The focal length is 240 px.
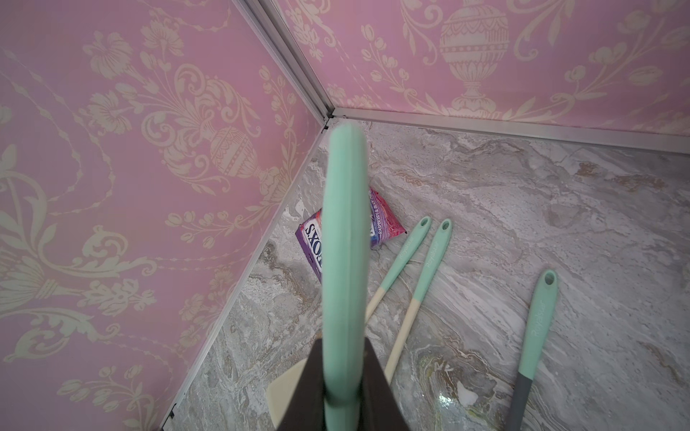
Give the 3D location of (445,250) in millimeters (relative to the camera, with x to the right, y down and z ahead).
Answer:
(139, 49, 326)

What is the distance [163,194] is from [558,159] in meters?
0.562

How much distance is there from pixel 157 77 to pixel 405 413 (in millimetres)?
516

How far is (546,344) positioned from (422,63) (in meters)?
0.366

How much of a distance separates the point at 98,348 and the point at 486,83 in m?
0.678

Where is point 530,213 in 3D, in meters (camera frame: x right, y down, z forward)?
(0.233, 0.002, 0.299)

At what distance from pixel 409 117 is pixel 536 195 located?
234 millimetres

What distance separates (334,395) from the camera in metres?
0.068

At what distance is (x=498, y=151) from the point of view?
0.345 metres

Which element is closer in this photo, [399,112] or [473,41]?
[473,41]

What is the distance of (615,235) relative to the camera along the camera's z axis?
257 millimetres

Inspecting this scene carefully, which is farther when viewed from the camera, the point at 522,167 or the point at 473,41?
the point at 522,167

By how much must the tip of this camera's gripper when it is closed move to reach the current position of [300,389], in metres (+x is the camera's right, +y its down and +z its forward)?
(-0.012, -0.004, -0.027)

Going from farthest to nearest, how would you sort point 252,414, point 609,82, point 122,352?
1. point 122,352
2. point 252,414
3. point 609,82

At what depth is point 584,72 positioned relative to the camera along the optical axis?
26.8cm

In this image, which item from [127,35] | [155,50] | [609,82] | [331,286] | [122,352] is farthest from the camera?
[122,352]

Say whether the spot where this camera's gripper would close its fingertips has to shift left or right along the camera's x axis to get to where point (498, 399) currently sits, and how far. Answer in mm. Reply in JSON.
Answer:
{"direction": "right", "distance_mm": 161}

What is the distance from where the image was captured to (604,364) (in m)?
0.227

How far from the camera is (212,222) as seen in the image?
0.453 meters

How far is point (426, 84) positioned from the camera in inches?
15.35

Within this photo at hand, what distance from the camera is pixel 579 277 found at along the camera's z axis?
0.258 metres

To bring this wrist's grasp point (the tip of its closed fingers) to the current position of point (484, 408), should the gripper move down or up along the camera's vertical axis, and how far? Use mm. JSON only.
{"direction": "down", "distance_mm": 142}

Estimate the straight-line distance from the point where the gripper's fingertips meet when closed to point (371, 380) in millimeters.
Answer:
27

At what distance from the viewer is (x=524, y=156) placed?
0.327m

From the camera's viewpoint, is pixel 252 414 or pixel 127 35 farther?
pixel 252 414

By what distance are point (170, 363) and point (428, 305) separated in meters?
0.492

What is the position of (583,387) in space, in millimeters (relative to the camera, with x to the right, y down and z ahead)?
(227, 155, 227)
